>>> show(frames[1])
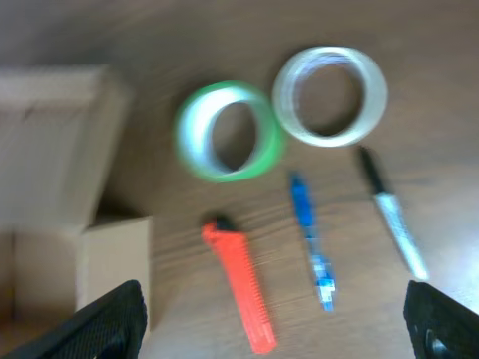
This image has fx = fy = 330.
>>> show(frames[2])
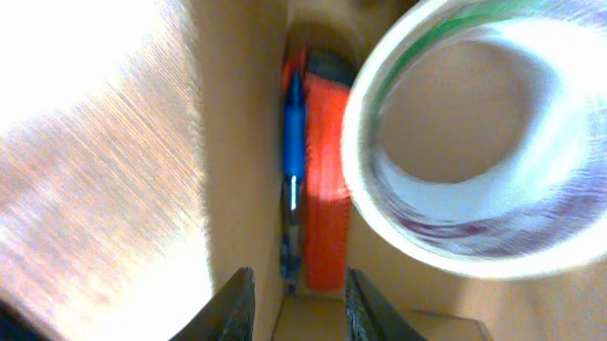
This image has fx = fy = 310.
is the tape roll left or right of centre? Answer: right
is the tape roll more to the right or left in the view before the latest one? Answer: right
